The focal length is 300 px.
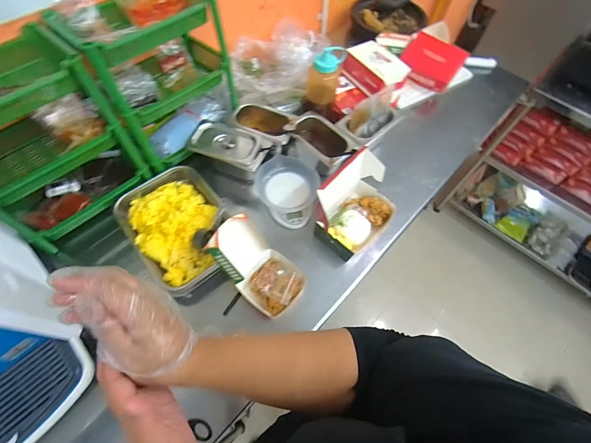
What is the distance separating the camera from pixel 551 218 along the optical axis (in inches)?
60.21

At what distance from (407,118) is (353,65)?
9.72 inches

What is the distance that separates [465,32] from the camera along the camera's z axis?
219.2 cm

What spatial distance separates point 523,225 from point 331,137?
132.5cm

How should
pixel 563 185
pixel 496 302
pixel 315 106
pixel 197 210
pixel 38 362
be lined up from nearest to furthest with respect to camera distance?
pixel 38 362
pixel 197 210
pixel 315 106
pixel 563 185
pixel 496 302

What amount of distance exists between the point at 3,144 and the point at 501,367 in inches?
91.59

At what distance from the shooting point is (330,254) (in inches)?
28.94

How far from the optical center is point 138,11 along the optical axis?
2.135 ft

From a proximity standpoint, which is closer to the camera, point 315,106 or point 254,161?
point 254,161

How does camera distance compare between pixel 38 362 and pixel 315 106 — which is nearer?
pixel 38 362

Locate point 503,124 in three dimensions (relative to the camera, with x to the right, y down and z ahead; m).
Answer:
(0.874, -0.406, 1.270)

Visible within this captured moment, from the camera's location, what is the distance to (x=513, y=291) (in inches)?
64.43

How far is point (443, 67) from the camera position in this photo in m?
0.969

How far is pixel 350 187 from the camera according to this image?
774 millimetres

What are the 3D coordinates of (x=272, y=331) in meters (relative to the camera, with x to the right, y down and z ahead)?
(-0.051, 0.247, 0.677)

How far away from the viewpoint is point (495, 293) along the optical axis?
171.7 centimetres

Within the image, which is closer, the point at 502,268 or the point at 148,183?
the point at 148,183

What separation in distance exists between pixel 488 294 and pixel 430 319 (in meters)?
0.392

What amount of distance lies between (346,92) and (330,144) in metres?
0.205

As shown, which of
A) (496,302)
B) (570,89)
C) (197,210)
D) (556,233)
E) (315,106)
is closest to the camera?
(197,210)

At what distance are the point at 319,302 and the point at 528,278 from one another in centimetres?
144.5

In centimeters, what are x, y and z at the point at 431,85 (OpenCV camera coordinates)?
(45.2, -45.4, 100.6)

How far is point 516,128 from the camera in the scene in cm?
121.4
